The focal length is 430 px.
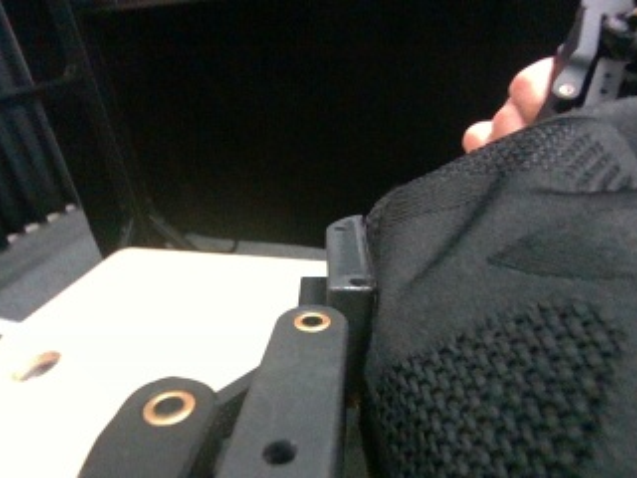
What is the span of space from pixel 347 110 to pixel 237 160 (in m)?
0.31

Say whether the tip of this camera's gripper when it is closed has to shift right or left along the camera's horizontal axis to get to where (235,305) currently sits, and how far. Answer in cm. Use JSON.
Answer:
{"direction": "left", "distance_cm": 11.3}

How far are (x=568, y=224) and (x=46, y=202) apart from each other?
2693 millimetres

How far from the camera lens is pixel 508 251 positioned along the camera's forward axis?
0.07 meters

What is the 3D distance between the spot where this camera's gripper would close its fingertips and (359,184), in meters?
0.82

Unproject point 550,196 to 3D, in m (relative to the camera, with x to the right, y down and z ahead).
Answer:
(0.038, -0.007, 0.070)

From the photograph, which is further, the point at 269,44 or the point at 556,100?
the point at 269,44

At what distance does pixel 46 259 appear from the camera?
2029 millimetres

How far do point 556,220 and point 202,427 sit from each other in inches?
2.40

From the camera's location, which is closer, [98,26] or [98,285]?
[98,285]

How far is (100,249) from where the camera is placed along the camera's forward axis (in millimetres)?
1537

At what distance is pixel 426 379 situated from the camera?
0.07 meters

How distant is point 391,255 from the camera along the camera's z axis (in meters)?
0.09

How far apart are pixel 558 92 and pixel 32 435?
18.71 inches

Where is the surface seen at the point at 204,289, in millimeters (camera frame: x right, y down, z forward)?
(-150, 67, 571)

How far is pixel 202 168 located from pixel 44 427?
77.5 cm

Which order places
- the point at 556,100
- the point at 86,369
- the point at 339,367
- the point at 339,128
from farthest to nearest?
1. the point at 339,128
2. the point at 86,369
3. the point at 556,100
4. the point at 339,367

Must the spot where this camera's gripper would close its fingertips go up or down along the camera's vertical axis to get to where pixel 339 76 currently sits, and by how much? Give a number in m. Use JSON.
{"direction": "up", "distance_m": 0.323}

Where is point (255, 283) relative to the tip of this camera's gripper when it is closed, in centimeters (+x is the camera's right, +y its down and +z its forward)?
(-9.4, 5.1, 45.8)

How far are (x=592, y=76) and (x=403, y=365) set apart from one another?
168mm

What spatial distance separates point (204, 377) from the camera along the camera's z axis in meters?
0.43

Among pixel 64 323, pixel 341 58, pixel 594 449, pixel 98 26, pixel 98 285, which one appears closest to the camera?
pixel 594 449

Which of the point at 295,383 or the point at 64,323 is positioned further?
the point at 64,323

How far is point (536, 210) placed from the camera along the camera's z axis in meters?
0.07

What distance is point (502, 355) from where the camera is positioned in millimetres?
59

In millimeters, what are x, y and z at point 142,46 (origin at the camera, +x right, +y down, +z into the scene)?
(-397, -434, 976)

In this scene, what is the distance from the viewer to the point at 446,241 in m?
0.08
